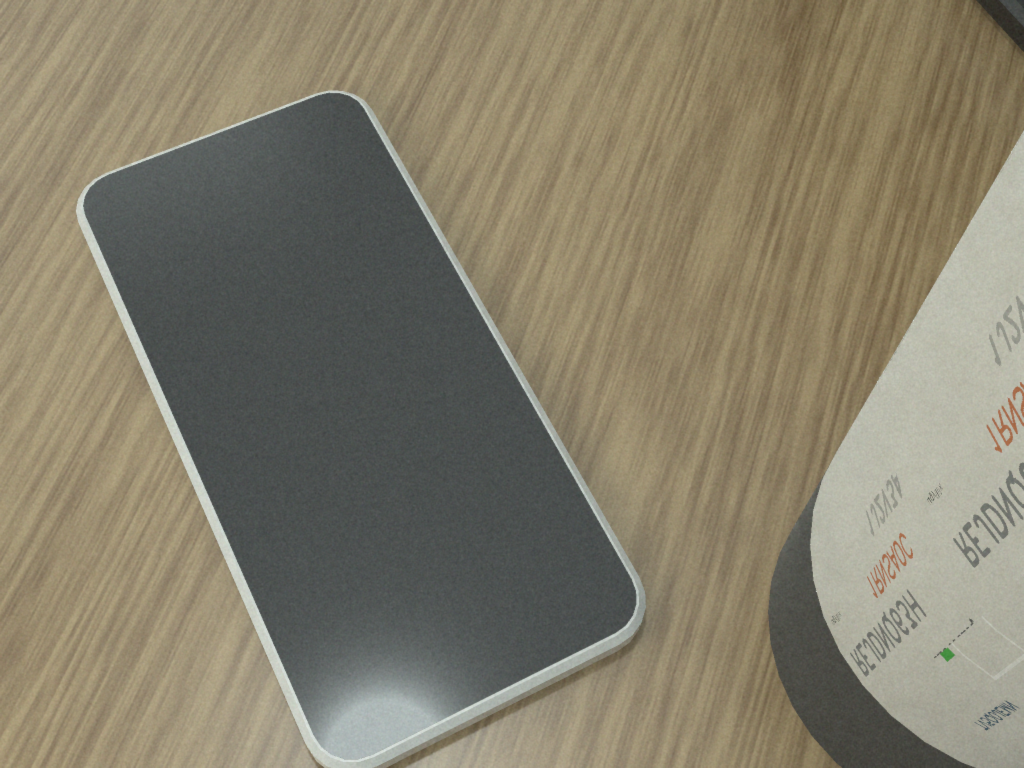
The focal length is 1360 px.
Depth estimate for the phone @ [356, 431], please. I need it in cm. Answer: about 28.5 cm
How far does the phone @ [356, 431] sit from point [832, 731]? I need it in cm. Answer: about 11.2 cm
What's the depth to point [953, 52]? I need it in cm. Answer: about 34.5 cm
Judge whether point [412, 358] lies more than 60 cm away from the camera. Answer: no
